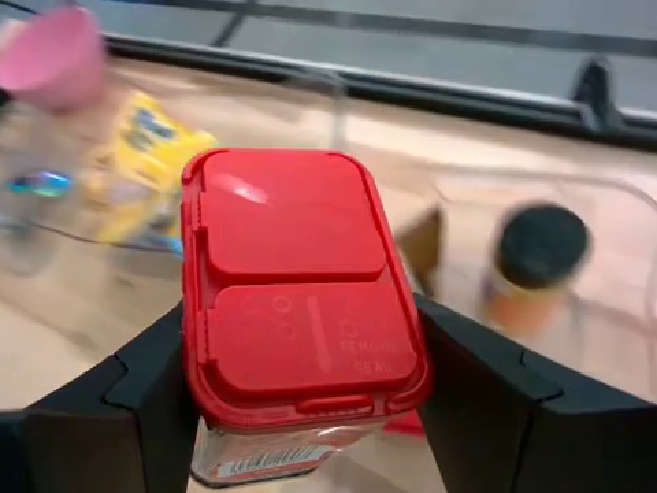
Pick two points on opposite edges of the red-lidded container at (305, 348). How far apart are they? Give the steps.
Real span ≈ 4.4 cm
Opposite edges: (183, 320), (414, 304)
Span in pixels = √((414 - 183)² + (320 - 304)²) = 232 px
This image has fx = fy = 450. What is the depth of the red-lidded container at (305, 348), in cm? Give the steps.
Depth = focal length · real span / span in pixels = 450 · 4.4 / 232 = 8.5 cm
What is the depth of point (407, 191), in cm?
40.0
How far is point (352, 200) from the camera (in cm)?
9.7
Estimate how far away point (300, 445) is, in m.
0.094
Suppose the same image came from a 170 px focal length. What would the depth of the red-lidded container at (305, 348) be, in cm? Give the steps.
Depth = focal length · real span / span in pixels = 170 · 4.4 / 232 = 3.2 cm
